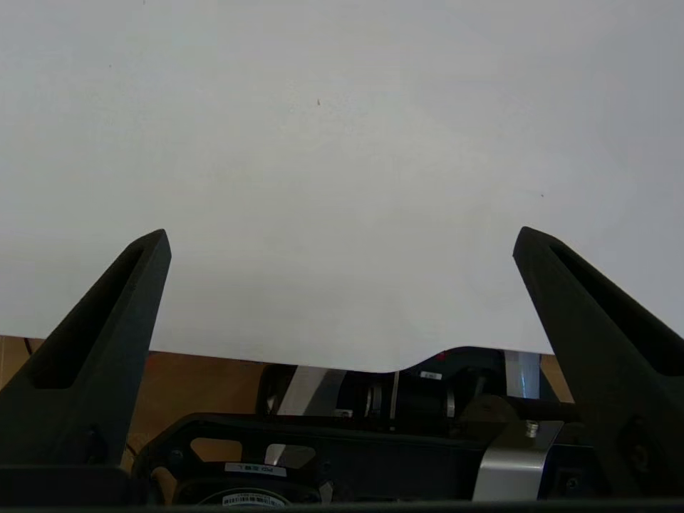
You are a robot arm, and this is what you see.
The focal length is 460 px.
Okay, the surface at x=274, y=454 versus the surface at x=65, y=131: which one's closer to the camera?
1) the surface at x=65, y=131
2) the surface at x=274, y=454
1)
Okay, the surface at x=591, y=486 versus the surface at x=499, y=210: which one's closer to the camera?
1) the surface at x=591, y=486
2) the surface at x=499, y=210
2)
Okay, the surface at x=536, y=430 versus the surface at x=348, y=267: which one's closer to the camera?
1) the surface at x=536, y=430
2) the surface at x=348, y=267
2)
So how far away from us is the surface at x=287, y=181 in this picture?
1) 11.0 in
2) 5.4 in
3) 7.7 in
4) 15.7 in
1)
how far apart the surface at x=591, y=486 and the surface at x=274, y=454
1) 10.1 in
2) 23.5 in
3) 15.4 in
4) 6.6 in
1)
